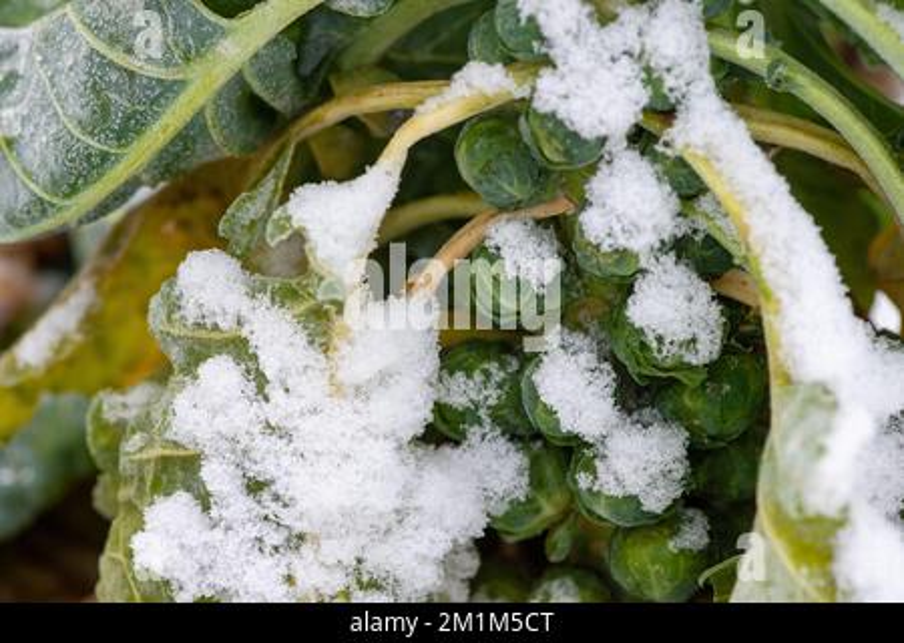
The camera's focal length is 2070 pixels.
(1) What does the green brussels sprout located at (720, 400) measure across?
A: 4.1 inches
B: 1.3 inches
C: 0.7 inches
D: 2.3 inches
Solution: B: 1.3 inches
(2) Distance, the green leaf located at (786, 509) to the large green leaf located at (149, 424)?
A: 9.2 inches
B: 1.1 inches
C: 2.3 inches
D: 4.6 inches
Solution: A: 9.2 inches
